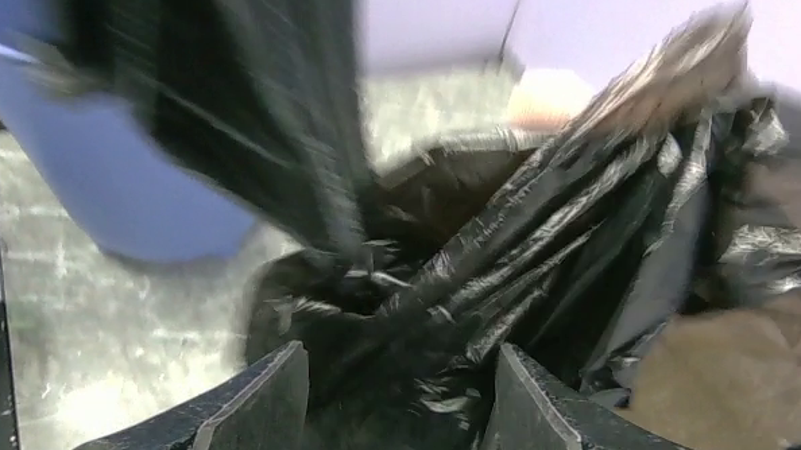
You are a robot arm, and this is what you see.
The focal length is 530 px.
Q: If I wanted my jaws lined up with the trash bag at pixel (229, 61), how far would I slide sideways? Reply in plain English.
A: The lateral move that lines the hand up with the trash bag at pixel (229, 61) is 4.2 centimeters left.
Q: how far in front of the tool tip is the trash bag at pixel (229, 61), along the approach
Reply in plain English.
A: Depth-wise, along the approach, the trash bag at pixel (229, 61) lies in front of the fingers by 4.4 centimeters.
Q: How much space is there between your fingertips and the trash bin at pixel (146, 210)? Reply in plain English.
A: Distance from the fingertips to the trash bin at pixel (146, 210): 40.0 centimeters.
